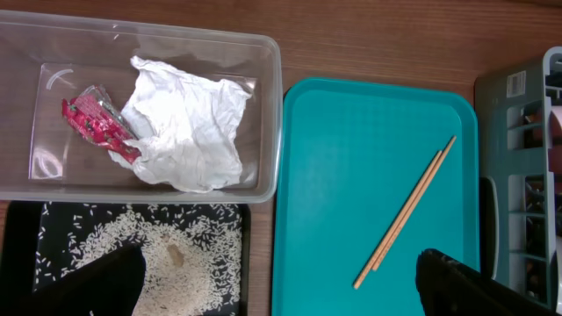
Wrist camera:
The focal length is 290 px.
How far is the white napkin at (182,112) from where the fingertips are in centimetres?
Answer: 32.1
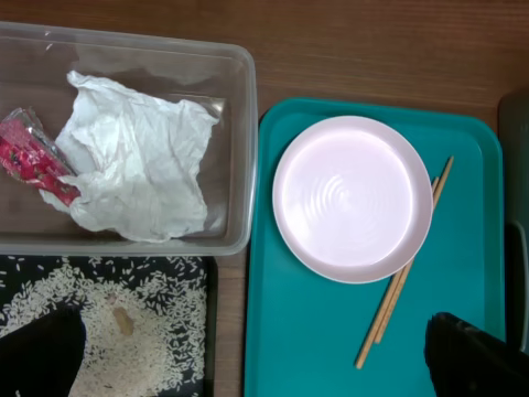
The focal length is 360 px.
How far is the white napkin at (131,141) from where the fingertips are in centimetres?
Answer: 32.2
